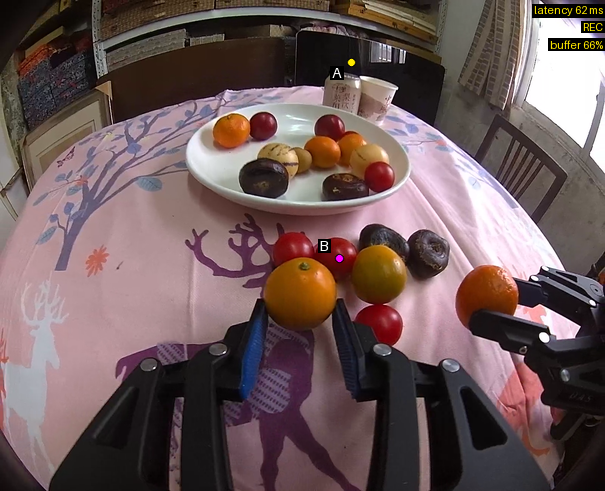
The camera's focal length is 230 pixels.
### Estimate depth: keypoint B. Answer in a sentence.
In camera coordinates, keypoint B has a depth of 15.4 cm.

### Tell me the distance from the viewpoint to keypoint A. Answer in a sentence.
The distance from the camera to keypoint A comes out to 191.9 cm.

